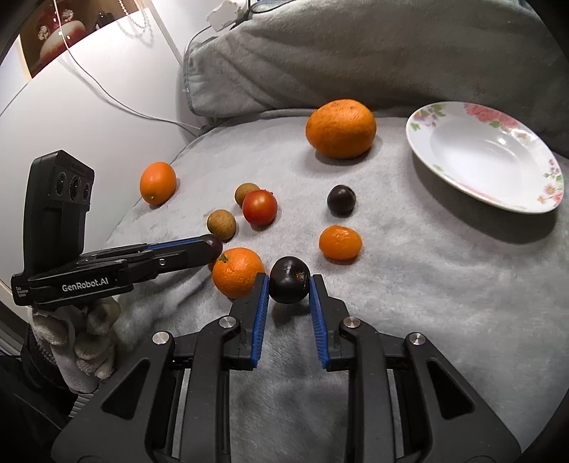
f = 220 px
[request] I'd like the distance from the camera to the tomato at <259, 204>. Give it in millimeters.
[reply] The depth is 184mm.
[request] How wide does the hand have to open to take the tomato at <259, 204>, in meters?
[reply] Looks like 0.031m.
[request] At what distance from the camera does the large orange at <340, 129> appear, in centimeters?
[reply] 18.5cm, roughly.
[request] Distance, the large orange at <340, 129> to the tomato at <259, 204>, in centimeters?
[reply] About 10.2cm apart.
